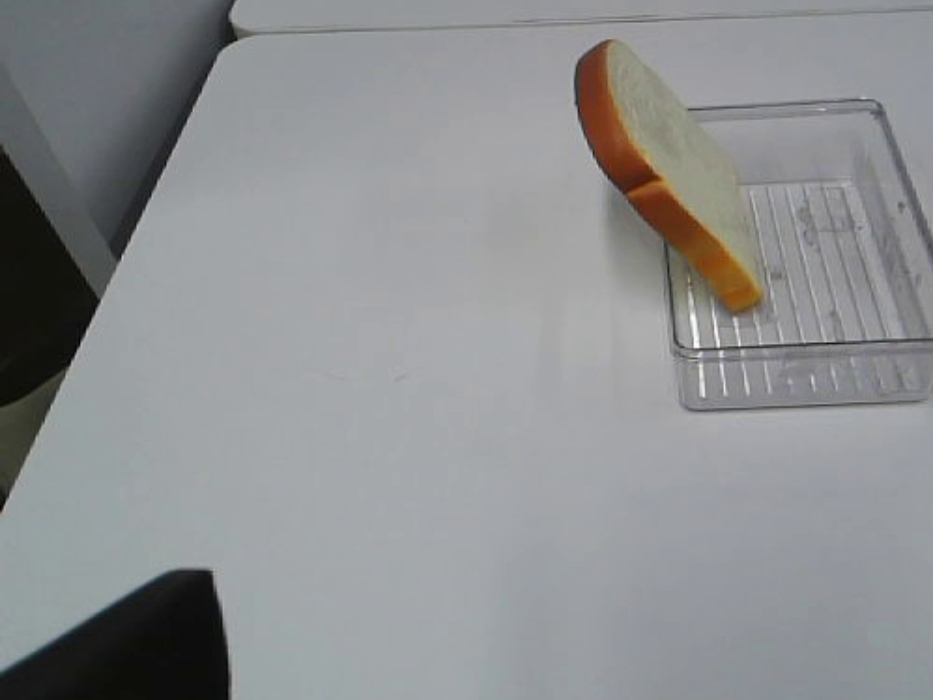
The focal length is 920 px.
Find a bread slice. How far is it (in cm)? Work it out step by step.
Location: (645, 137)
Endpoints: (578, 62), (760, 273)
Size in pixels = √((760 − 578)² + (273 − 62)²) = 279 px
True size ≈ 14.4 cm
Distance from the camera = focal length × true size / size in pixels = 920 × 14.4 / 279 = 47.5 cm
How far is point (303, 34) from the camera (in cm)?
70.3
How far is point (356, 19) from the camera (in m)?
0.714
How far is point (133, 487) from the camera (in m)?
0.437
